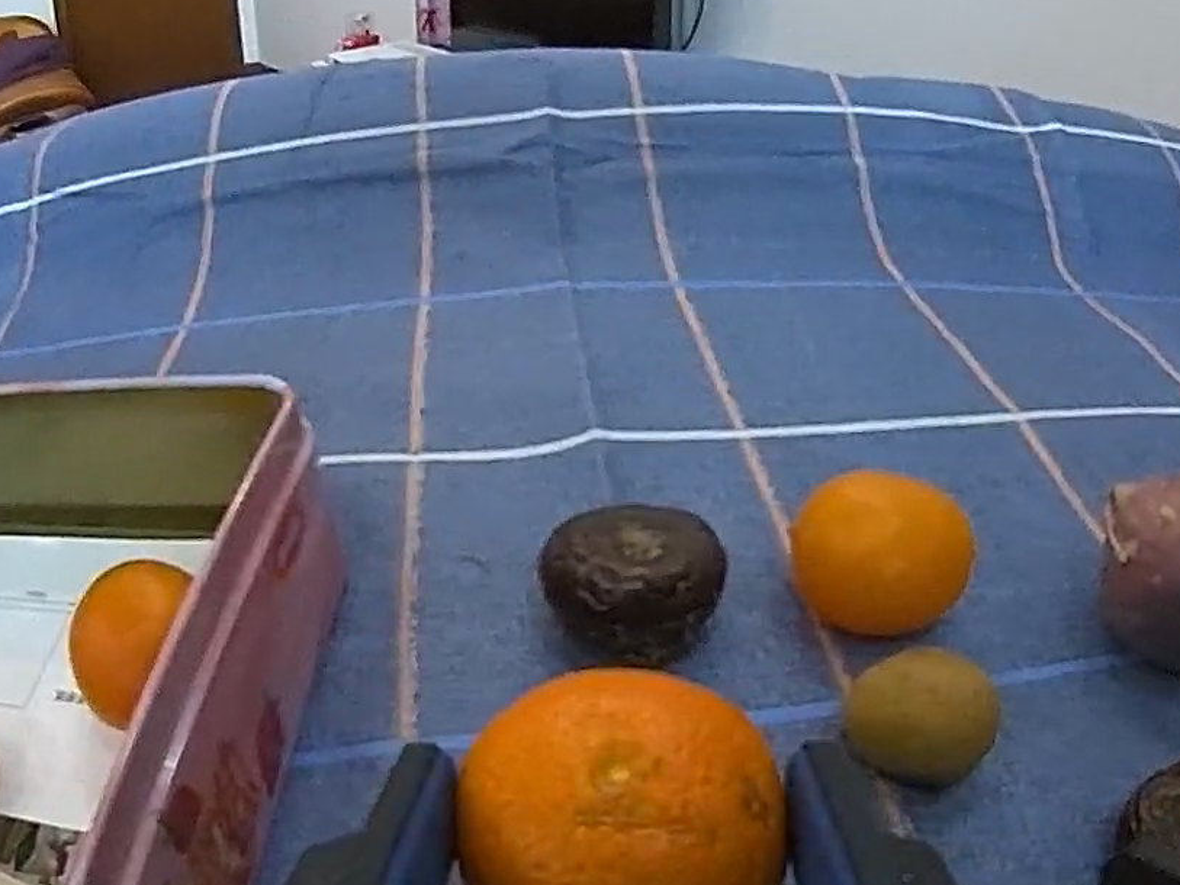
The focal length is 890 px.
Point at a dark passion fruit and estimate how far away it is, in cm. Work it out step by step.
Pixel: (632, 583)
Endpoints: (538, 577), (723, 591)
Size in the image = √((723 - 538)² + (591 - 577)²) = 186 px
Physical size ≈ 3.6 cm
Distance from the camera = focal length · physical size / size in the image = 890 · 3.6 / 186 = 17.2 cm
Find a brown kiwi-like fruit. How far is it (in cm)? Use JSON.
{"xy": [922, 714], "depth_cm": 14.9}
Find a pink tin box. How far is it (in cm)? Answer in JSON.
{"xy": [240, 711], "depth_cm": 13.8}
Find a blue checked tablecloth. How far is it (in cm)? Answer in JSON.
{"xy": [646, 247], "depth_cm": 31.8}
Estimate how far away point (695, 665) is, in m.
0.181
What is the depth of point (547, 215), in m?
0.318
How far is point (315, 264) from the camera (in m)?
0.305
